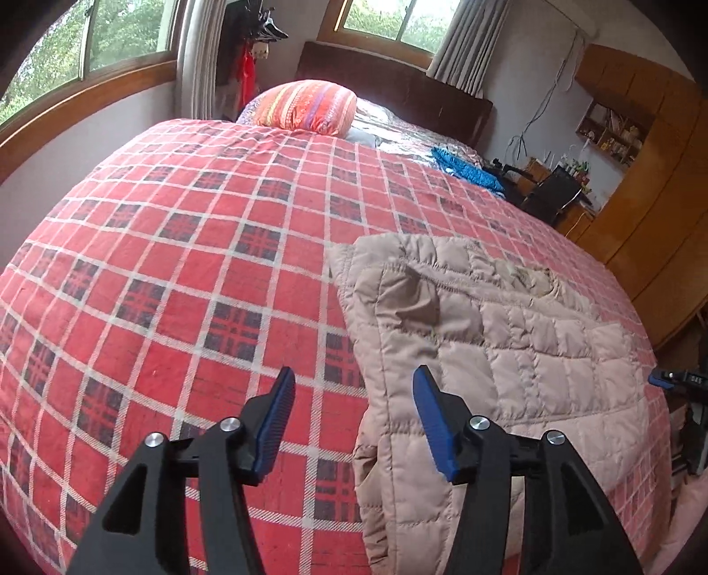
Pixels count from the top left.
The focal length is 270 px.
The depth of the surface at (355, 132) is 136.1 centimetres.
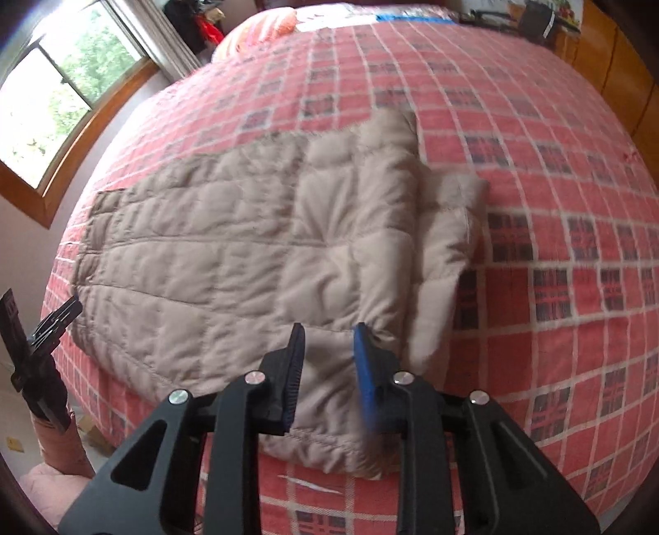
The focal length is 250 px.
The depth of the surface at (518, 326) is 15.0 centimetres.
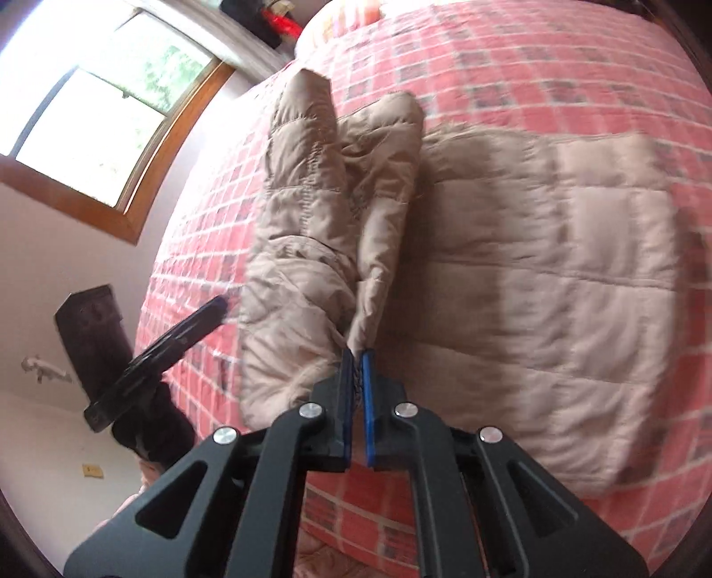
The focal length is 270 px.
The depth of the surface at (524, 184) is 15.2 centimetres.
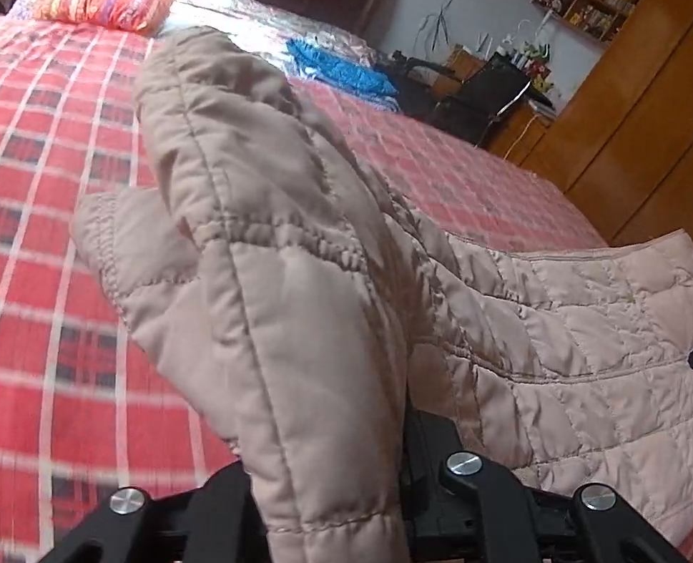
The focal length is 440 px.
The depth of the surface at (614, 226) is 172.7 centimetres.
